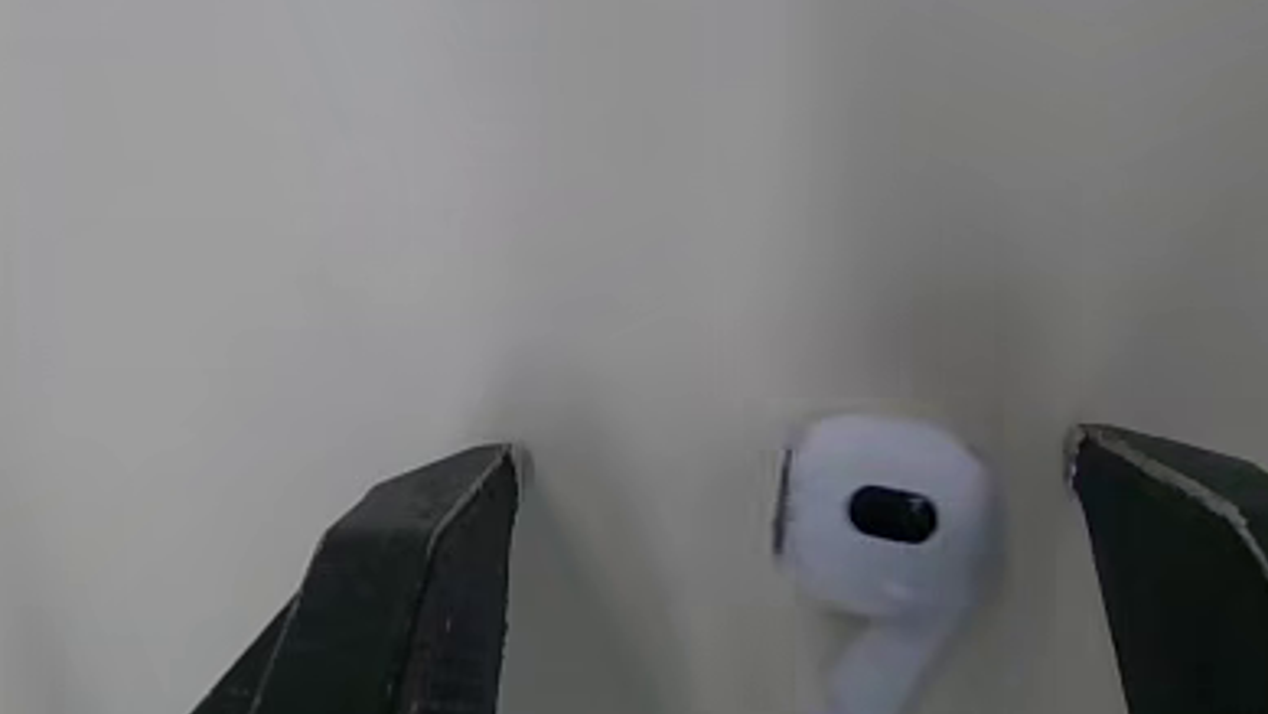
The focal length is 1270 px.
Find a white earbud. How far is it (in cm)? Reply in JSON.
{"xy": [881, 500], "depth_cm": 9.9}
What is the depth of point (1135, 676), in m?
0.089
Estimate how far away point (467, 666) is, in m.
0.081
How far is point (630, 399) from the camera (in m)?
0.101
